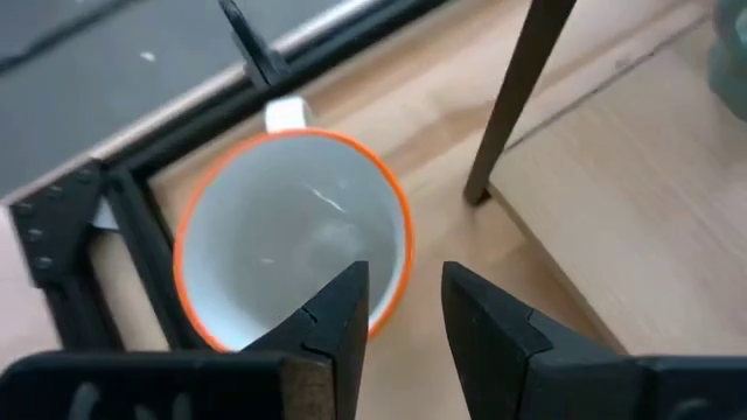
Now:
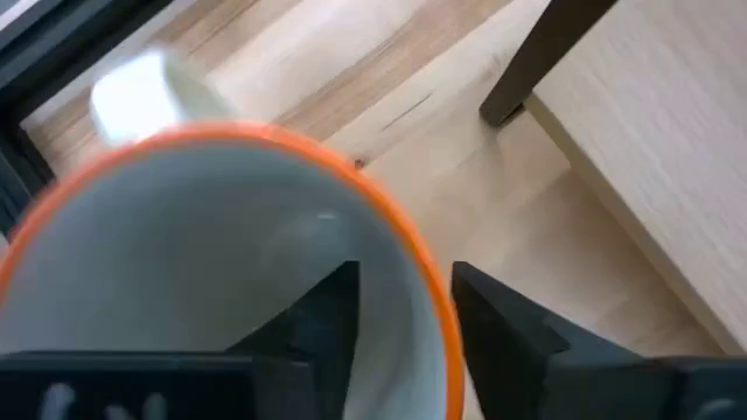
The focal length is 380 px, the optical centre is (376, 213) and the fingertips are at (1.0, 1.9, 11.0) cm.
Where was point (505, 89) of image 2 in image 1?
[475, 176]
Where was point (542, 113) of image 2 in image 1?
[497, 195]
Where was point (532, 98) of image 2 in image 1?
[490, 184]
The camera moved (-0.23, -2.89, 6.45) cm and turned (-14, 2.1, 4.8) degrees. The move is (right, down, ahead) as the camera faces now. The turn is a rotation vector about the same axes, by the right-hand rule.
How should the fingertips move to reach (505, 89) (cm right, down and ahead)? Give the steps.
Match in image 1: (475, 176)
Lens distortion: small
With the camera's turn undone = (475, 176) rotated by (14, -2.1, -4.8) degrees = (458, 71)
Shift in x = 458 - 505 = -47 px
Pixels from centre = 458 - 376 = 82 px
Depth = (focal length · move right - pixels from centre · move ahead) / shift = (380 · (-0.23) - 82 · 6.45) / (-47) = (-87.4 - 528.9) / (-47) = -616.3 / (-47) = 13.1 cm
Right of the camera = (x - centre x) · depth / focal length = (505 - 376) · 13.1 / 380 = 4.4 cm
Down from the camera = (y - centre y) · depth / focal length = (89 - 213) · 13.1 / 380 = -4.3 cm
From the fingertips = (right, down, depth) - fingertips = (4.4, -4.3, 13.1) - (1.0, 1.9, 11.0) = (3.4, -6.2, 2.1) cm
Would closing now pinch that exact spot? no
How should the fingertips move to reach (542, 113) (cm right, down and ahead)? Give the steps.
Match in image 1: (497, 195)
Lens distortion: small
With the camera's turn undone = (497, 195) rotated by (14, -2.1, -4.8) degrees = (481, 90)
Shift in x = 481 - 542 = -61 px
Pixels from centre = 481 - 376 = 105 px
Depth = (focal length · move right - pixels from centre · move ahead) / shift = (380 · (-0.23) - 105 · 6.45) / (-61) = (-87.4 - 677.25) / (-61) = -764.65 / (-61) = 12.5 cm
Right of the camera = (x - centre x) · depth / focal length = (542 - 376) · 12.5 / 380 = 5.5 cm
Down from the camera = (y - centre y) · depth / focal length = (113 - 213) · 12.5 / 380 = -3.3 cm
From the fingertips = (right, down, depth) - fingertips = (5.5, -3.3, 12.5) - (1.0, 1.9, 11.0) = (4.5, -5.2, 1.5) cm
Would closing now pinch that exact spot? no
